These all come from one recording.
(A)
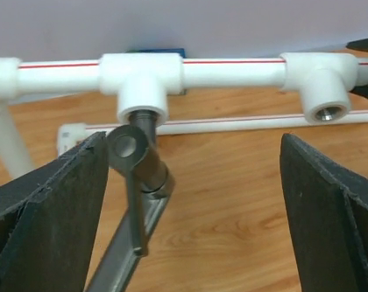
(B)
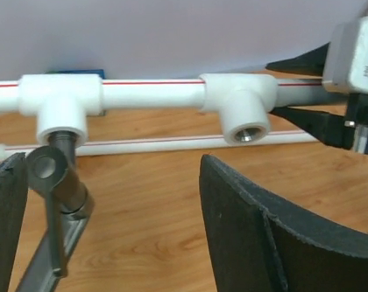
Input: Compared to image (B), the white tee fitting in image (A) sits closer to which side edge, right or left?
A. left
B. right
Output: B
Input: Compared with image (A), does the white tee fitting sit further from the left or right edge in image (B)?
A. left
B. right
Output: B
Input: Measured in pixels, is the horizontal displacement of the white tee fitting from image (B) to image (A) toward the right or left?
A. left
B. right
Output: B
